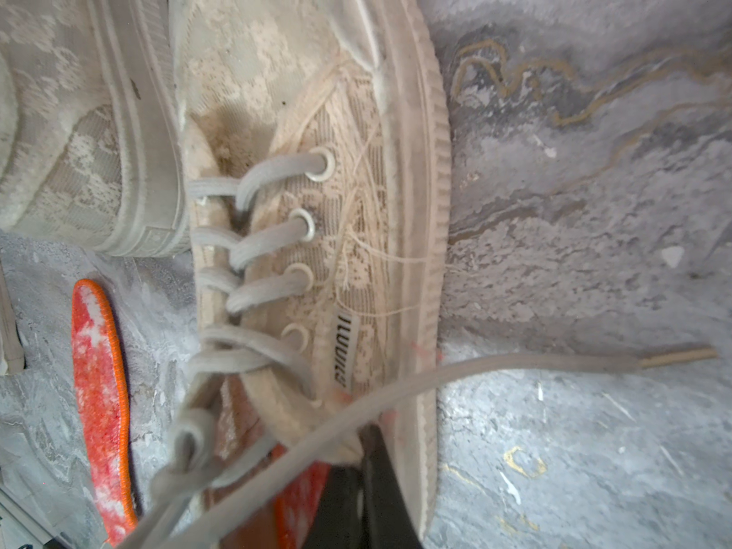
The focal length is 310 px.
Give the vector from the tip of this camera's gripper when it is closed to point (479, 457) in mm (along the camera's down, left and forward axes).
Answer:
(23, -49, 37)

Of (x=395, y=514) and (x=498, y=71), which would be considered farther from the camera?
(x=498, y=71)

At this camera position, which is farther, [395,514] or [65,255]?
[65,255]

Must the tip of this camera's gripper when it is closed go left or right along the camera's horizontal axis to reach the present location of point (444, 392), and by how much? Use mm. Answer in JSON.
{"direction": "right", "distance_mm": 35}

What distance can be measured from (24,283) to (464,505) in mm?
446

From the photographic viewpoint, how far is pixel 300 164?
0.304 feet

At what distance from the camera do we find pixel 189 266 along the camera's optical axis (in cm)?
19.6

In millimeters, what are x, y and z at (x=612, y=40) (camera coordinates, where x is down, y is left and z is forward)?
(-67, -76, 94)

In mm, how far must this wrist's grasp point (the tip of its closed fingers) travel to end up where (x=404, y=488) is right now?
46

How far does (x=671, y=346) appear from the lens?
0.10m

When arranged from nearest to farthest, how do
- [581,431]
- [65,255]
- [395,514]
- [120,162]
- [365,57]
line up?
[395,514] → [365,57] → [581,431] → [120,162] → [65,255]

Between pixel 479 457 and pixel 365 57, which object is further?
pixel 479 457

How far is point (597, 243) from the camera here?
104mm

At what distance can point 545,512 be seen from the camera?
124 millimetres

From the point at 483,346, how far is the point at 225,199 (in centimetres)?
10.9

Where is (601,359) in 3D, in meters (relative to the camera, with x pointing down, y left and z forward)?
(0.028, -0.082, 0.108)

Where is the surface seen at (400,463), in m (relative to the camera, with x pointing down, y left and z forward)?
(0.069, -0.013, 0.121)

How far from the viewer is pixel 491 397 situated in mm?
127

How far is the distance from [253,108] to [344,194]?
1.78 inches

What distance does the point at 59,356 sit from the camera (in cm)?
30.2

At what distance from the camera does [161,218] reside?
0.15 metres

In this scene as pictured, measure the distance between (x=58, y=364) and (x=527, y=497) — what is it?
0.42 meters

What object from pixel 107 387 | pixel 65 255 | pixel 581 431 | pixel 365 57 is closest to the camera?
pixel 365 57

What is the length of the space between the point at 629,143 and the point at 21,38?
22.0cm

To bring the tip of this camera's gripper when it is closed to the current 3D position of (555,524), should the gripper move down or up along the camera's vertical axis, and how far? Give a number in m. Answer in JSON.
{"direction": "down", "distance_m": 0.043}

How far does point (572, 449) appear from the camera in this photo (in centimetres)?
11.7

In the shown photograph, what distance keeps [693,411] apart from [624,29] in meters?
0.11
